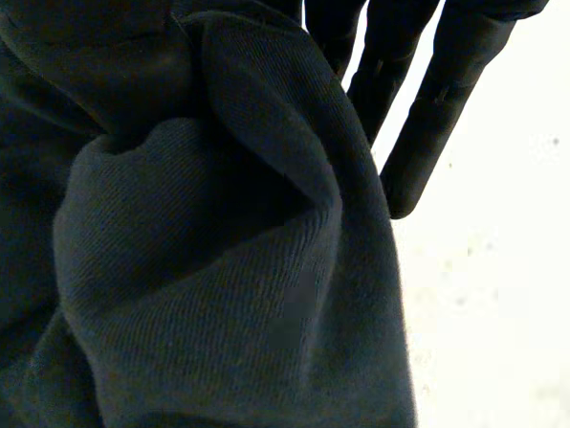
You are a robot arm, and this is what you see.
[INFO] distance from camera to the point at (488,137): 59.6 centimeters
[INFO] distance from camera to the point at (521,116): 61.7 centimeters
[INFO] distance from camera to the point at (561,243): 53.4 centimeters
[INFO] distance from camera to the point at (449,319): 48.4 centimeters
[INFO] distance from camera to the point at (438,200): 54.7 centimeters
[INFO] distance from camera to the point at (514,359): 47.1 centimeters
